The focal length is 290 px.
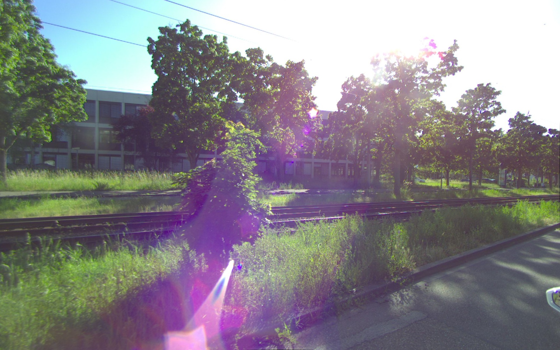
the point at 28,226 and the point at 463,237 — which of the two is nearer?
the point at 463,237

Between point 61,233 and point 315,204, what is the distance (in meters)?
11.1

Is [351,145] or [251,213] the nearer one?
[251,213]

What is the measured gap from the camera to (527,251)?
6092 mm

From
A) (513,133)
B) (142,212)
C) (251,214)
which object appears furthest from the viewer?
(513,133)

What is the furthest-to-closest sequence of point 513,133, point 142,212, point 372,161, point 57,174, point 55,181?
point 372,161, point 513,133, point 57,174, point 55,181, point 142,212

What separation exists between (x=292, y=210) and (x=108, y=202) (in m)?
7.79

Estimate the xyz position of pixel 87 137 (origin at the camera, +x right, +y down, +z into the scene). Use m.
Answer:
(-34.33, -6.71, 50.61)

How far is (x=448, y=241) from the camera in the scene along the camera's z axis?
20.1ft

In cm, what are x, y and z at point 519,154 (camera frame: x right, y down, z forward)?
(2739, -251, 3317)

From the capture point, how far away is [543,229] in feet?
28.7

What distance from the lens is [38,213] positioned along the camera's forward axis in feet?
31.5

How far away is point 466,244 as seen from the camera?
19.9 feet

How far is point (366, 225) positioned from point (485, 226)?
3.13 metres

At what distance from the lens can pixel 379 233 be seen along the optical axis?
5.52 meters

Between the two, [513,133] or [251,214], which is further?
[513,133]

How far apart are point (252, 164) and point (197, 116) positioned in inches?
423

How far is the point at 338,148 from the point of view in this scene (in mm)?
36420

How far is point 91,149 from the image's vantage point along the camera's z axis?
4431 centimetres

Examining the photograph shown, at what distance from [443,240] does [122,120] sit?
42.5 meters

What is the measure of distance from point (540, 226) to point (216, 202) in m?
10.3

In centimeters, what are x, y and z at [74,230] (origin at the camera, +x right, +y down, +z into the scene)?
(-568, 141, 784)

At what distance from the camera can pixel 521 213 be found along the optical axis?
392 inches
